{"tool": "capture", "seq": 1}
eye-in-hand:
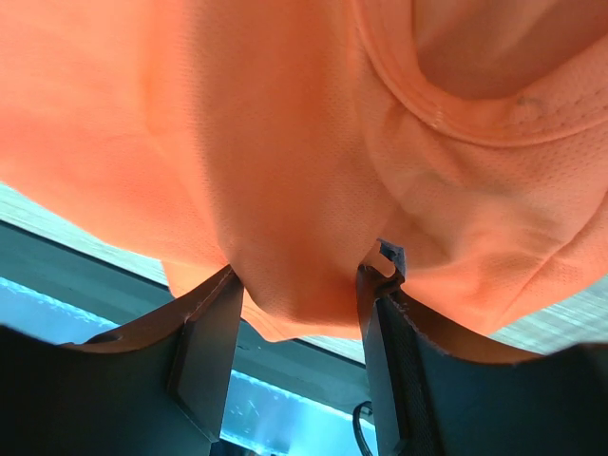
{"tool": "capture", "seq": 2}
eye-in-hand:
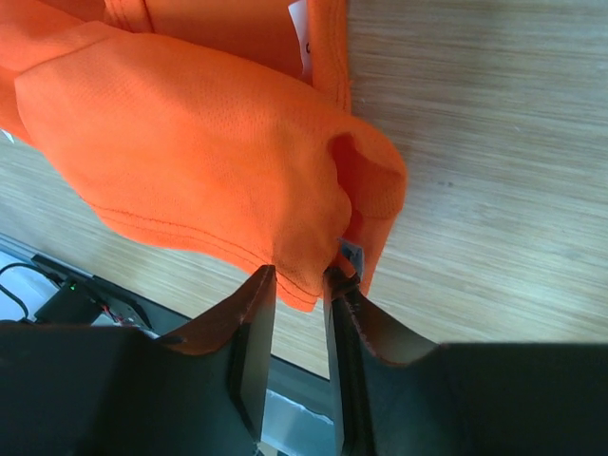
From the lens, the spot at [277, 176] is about 127 mm away.
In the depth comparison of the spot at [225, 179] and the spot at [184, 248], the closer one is the spot at [225, 179].
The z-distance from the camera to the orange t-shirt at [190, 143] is 128 mm.
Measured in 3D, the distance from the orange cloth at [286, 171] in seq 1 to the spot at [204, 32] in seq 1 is 45 mm.
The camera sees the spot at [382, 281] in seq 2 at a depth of 202 mm.
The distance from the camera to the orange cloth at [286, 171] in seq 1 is 118 mm.
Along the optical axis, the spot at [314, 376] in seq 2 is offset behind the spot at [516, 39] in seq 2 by 265 mm.
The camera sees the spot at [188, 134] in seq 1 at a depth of 115 mm.
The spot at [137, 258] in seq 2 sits 351 mm from the camera.
